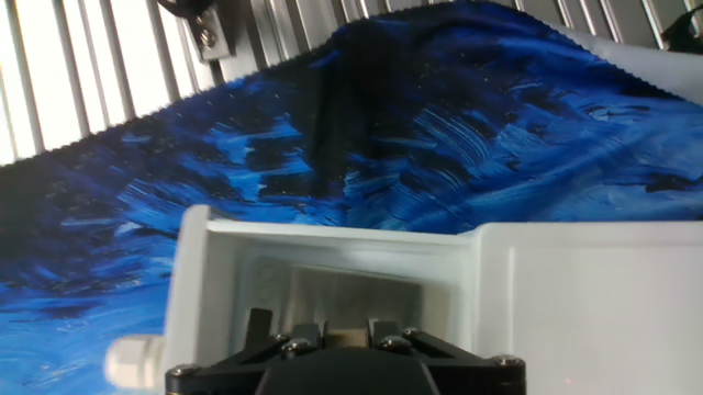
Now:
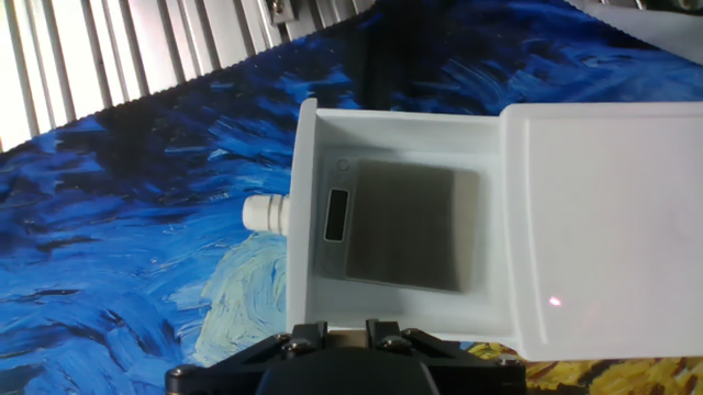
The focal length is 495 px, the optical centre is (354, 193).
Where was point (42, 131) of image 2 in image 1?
out of view
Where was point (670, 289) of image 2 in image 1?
out of view
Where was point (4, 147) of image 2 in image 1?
out of view
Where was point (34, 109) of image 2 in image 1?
out of view
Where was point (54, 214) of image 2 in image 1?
out of view
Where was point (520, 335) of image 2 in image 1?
out of view
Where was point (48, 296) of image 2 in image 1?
out of view
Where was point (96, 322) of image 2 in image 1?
out of view
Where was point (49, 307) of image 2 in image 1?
out of view
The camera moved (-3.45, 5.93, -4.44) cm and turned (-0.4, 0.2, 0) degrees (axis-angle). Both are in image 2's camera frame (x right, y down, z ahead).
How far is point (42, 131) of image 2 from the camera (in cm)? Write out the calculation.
Match in image 1: out of view, so can't triangulate
Depth ~ 51.5 cm
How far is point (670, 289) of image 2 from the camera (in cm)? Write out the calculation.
Match in image 1: out of view, so can't triangulate
Depth ~ 31.5 cm
